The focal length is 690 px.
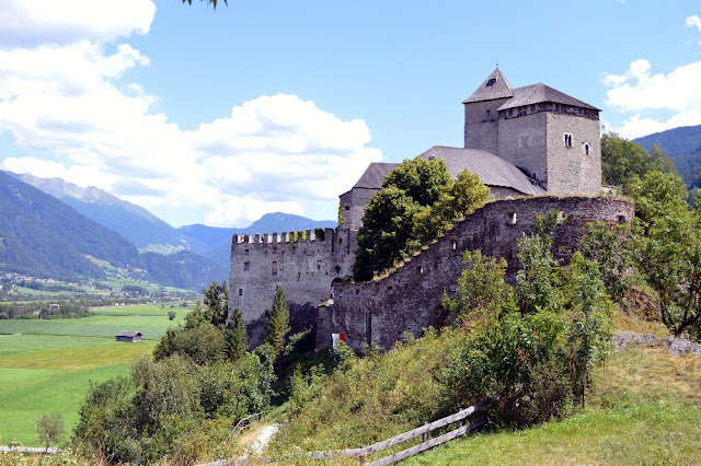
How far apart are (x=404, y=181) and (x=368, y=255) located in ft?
18.9

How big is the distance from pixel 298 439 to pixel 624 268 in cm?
1338

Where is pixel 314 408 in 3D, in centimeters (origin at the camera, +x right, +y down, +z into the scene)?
(-137, 675, 2645)

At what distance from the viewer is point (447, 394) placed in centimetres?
2033

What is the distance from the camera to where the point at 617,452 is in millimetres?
14484

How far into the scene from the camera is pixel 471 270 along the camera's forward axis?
95.1 ft

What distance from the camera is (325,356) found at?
45.3 meters

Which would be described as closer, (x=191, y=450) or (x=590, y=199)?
(x=191, y=450)

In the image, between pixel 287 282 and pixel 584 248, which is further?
pixel 287 282

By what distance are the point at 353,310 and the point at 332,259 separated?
1811cm

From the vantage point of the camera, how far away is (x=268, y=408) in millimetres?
43406

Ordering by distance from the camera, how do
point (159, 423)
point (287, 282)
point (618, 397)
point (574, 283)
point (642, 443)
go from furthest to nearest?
1. point (287, 282)
2. point (159, 423)
3. point (574, 283)
4. point (618, 397)
5. point (642, 443)

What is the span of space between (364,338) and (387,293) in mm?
3347

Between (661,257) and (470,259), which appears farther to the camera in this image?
(470,259)

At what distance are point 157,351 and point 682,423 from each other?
173 feet

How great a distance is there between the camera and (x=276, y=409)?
132 ft

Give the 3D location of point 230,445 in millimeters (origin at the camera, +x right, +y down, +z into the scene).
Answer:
(-3572, 6345, 20531)

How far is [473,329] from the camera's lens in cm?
2362

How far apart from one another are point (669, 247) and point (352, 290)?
64.4 ft

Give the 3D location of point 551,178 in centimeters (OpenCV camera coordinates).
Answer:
(1743, -470, 5978)

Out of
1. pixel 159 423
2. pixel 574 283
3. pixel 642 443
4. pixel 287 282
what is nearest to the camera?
pixel 642 443

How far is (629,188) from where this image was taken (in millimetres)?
60375

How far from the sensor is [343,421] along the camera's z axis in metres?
23.3
